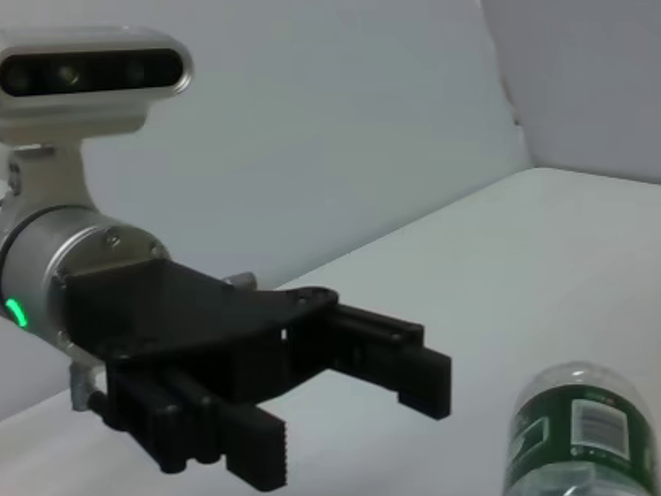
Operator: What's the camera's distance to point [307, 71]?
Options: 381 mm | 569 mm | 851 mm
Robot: 851 mm
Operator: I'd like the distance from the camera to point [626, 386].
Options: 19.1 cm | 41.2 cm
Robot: 41.2 cm
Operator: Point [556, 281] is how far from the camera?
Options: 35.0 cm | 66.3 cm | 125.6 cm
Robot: 66.3 cm
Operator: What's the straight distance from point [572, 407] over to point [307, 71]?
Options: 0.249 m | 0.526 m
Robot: 0.526 m
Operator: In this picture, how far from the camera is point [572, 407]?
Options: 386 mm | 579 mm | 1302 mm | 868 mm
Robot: 386 mm
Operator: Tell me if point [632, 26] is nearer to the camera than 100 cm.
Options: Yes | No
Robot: Yes
